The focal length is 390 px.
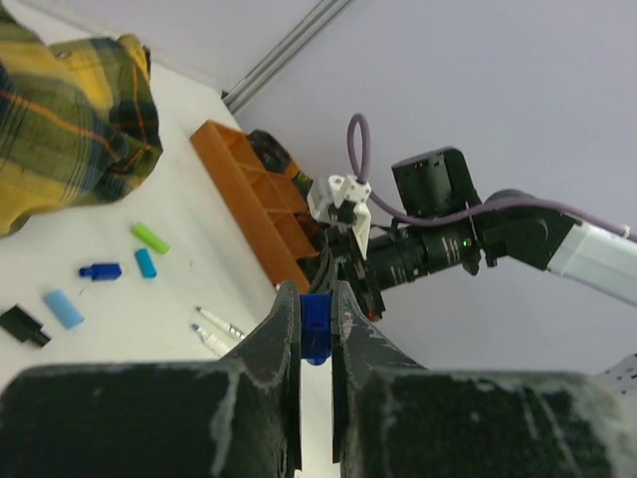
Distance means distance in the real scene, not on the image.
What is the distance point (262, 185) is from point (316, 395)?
1.141 feet

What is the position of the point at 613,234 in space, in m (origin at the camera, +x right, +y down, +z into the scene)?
(0.274, -0.004, 0.364)

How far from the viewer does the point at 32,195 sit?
0.783ft

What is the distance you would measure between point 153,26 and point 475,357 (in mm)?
821

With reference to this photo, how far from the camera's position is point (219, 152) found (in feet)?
1.939

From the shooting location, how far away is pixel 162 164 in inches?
20.32

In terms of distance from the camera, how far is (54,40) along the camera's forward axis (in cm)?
47.9

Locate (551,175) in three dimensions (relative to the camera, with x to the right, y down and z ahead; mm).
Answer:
(409, -112, 693)

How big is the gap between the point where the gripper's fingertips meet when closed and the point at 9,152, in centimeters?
21.2

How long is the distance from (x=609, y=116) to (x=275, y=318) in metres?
0.780

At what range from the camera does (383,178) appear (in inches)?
31.34

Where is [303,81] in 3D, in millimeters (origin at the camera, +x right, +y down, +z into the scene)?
(-47, -340, 840)

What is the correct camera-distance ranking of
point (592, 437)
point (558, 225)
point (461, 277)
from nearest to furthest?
point (592, 437) → point (558, 225) → point (461, 277)

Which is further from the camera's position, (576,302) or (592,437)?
(576,302)

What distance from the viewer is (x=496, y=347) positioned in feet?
2.453

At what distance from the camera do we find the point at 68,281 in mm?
313

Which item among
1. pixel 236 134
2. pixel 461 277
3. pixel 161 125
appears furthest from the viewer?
pixel 461 277

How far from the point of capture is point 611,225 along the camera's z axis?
1.211 ft

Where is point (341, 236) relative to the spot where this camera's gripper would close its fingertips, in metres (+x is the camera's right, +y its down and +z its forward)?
(0.019, -0.021, 0.236)

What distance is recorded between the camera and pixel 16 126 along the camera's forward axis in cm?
22.3

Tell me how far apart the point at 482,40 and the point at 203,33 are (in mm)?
508

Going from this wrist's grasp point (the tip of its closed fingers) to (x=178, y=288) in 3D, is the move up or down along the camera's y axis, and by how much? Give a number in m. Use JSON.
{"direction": "down", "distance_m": 0.034}

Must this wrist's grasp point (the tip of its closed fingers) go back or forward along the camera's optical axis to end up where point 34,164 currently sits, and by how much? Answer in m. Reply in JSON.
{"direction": "forward", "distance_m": 0.085}

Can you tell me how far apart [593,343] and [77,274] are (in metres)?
0.798

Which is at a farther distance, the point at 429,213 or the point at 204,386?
the point at 429,213

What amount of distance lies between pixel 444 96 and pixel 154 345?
665 mm

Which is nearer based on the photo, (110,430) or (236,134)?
(110,430)
